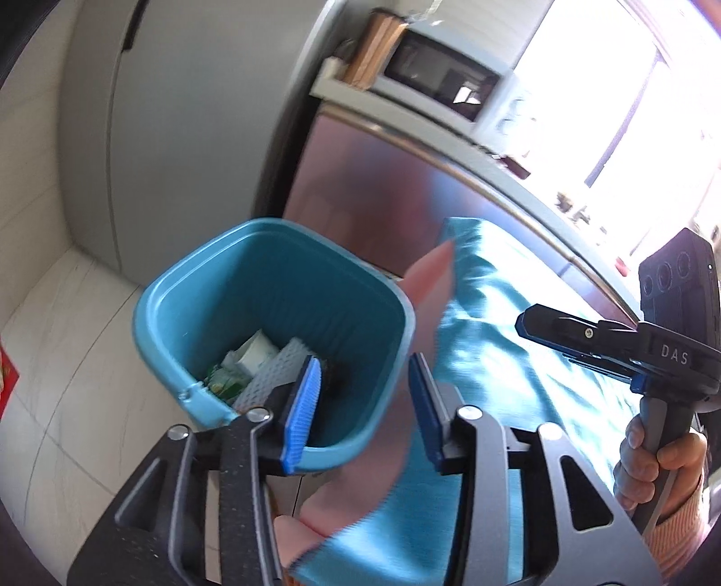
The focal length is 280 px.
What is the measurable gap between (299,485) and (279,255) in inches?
26.59

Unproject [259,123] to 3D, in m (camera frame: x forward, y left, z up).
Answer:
(0.405, 0.187, 0.300)

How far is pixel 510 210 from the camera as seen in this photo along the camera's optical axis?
532mm

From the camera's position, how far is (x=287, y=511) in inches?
21.49

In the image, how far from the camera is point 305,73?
389mm

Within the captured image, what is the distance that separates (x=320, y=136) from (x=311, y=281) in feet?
1.232

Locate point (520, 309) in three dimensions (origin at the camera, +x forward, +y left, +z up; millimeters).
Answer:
(237, -150, -18)

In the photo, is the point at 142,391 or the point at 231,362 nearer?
the point at 231,362

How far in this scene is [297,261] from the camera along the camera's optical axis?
0.893ft

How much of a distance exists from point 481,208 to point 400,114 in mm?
260

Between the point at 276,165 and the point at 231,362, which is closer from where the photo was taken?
the point at 231,362

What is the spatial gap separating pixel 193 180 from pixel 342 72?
1.284 feet

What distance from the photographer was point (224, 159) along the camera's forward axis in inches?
17.80

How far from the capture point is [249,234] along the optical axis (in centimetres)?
25.1

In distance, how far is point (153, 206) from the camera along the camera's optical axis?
530 millimetres

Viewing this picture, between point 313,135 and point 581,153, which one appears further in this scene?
point 581,153

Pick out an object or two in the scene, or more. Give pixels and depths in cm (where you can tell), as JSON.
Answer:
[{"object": "teal plastic trash bin", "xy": [280, 289], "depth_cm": 28.9}, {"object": "brushed-metal fridge", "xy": [361, 180], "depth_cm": 55.0}, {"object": "perforated grey sheet", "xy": [275, 370], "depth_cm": 28.4}, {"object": "pale tiled floor", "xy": [68, 338]}]

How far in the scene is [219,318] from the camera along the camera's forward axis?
10.87 inches
